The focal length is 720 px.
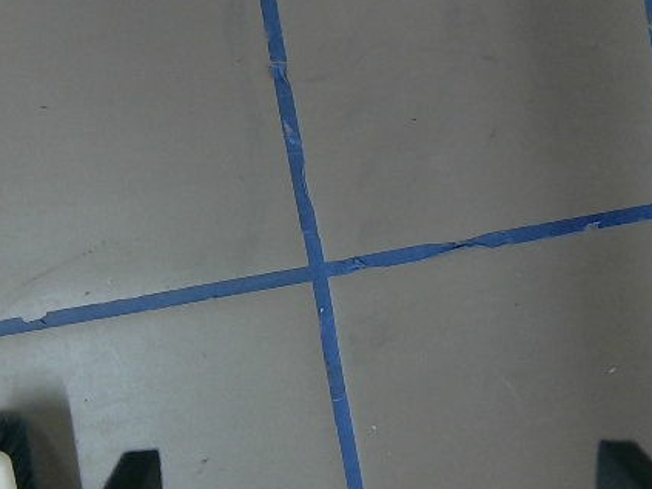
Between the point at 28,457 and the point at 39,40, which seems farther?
the point at 28,457

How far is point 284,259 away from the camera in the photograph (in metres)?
0.459

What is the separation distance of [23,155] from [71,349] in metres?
0.127

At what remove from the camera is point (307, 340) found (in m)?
0.466

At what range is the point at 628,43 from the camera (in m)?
0.447

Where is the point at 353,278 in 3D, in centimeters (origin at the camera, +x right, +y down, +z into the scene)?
(1.8, 2.2, 46.2)

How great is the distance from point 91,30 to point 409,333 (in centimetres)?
27.7

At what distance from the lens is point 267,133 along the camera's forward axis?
448 mm

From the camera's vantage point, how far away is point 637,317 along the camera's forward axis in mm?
471

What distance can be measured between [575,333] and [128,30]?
0.344 metres

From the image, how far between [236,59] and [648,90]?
26.1 cm

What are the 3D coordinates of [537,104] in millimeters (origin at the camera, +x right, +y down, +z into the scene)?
(134, -89, 450)

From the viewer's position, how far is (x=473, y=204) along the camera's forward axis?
0.458 m

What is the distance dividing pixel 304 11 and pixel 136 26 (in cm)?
10.4

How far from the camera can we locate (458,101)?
0.449 meters

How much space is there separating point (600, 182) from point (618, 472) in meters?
0.353

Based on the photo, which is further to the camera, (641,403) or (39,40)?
(641,403)

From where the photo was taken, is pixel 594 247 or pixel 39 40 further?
pixel 594 247

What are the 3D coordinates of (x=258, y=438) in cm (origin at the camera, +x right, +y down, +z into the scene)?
(-4.4, 12.6, 47.4)

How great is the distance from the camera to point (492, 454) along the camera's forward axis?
0.480 metres

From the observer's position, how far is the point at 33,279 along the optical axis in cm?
45.6
